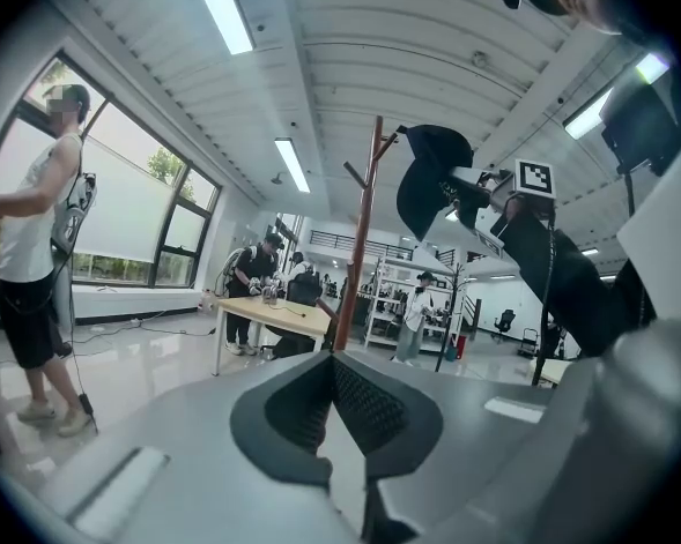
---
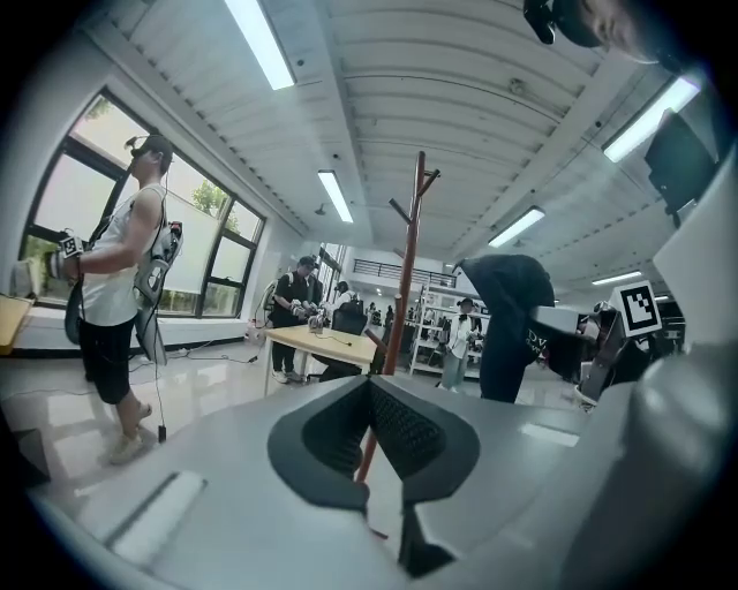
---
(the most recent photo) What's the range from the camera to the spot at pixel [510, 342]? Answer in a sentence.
From where the picture was taken, the spot at pixel [510, 342] is about 0.20 m away.

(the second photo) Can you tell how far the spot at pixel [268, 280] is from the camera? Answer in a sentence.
The camera is separated from the spot at pixel [268, 280] by 3.06 m.

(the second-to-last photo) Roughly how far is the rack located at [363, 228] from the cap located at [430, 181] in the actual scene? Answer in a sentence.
Taking depth into account, the rack located at [363, 228] and the cap located at [430, 181] are 0.21 m apart.

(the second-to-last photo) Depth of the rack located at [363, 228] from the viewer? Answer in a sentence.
Looking through the camera, the rack located at [363, 228] is about 0.47 m away.

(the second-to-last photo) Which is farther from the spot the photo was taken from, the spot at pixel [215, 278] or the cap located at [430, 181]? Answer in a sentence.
Between the cap located at [430, 181] and the spot at pixel [215, 278], the one that lies farther from the camera is the spot at pixel [215, 278].

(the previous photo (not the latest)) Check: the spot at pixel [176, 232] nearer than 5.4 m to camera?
Yes

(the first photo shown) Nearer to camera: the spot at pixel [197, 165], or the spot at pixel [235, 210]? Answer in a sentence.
Comparing the spot at pixel [197, 165] with the spot at pixel [235, 210], the nearer to the camera is the spot at pixel [197, 165].

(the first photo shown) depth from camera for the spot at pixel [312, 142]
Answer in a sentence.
From the lens, the spot at pixel [312, 142] is about 1.76 m away.

